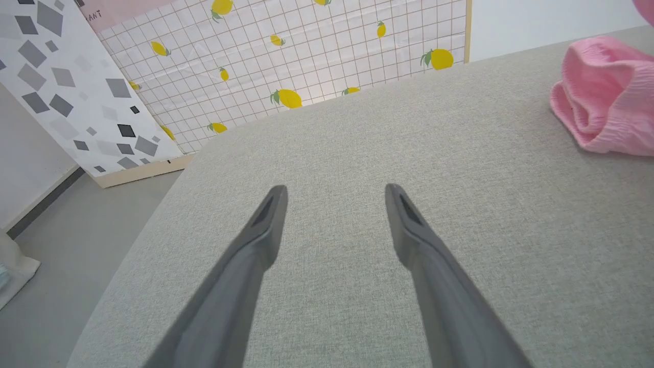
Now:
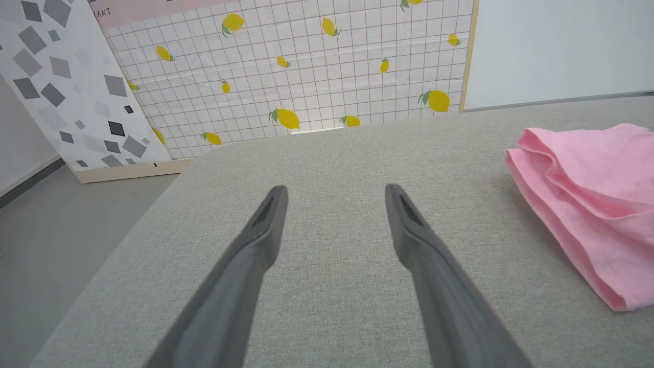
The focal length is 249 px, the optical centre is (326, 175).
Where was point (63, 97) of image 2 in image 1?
[71, 106]
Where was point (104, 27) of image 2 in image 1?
[97, 30]
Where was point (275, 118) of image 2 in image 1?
[277, 100]
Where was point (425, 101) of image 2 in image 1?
[427, 62]
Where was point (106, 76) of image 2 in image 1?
[108, 80]
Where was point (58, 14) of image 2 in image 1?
[52, 23]
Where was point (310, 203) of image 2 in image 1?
[317, 166]
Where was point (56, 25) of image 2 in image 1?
[52, 35]
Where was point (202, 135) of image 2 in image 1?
[209, 126]
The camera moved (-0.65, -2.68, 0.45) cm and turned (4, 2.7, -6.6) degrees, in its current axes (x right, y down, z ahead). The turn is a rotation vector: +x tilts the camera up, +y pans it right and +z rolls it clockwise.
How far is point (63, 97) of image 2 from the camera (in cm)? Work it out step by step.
Match in image 1: (71, 106)
Lens distortion: too large to triangulate
Depth ≈ 96.7 cm
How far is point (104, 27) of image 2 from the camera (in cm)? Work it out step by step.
Match in image 1: (97, 30)
Lens distortion: too large to triangulate
Depth ≈ 82.2 cm
